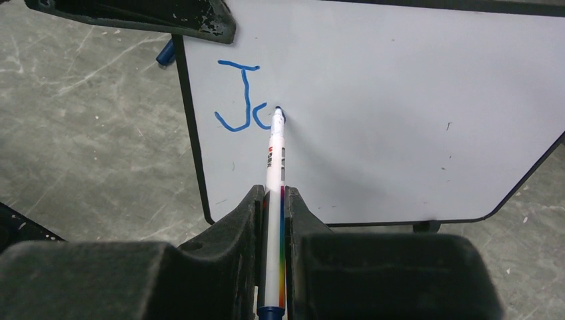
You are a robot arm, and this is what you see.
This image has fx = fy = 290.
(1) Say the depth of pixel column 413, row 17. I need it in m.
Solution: About 0.159 m
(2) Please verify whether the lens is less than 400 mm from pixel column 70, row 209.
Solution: Yep
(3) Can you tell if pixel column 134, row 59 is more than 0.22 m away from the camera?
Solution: Yep
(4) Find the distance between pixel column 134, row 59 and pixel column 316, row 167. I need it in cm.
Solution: About 24.5 cm
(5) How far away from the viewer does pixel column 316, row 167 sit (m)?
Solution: About 0.237 m
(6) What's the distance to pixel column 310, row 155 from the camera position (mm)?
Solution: About 229 mm
